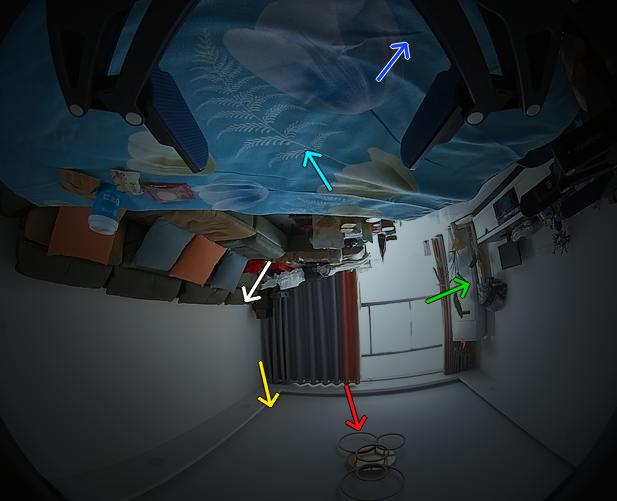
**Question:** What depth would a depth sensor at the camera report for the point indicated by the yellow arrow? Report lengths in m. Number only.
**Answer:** 2.57

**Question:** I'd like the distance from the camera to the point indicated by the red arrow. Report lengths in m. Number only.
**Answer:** 1.85

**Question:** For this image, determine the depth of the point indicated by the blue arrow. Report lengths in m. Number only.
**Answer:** 0.11

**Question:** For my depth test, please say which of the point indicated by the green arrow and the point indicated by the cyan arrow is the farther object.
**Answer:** point indicated by the green arrow

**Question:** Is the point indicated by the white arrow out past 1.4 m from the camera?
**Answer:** Yes.

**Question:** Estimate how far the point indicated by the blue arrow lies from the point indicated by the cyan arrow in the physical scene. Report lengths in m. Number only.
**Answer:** 0.16

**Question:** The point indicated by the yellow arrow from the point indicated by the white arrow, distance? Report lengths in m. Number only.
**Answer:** 1.43

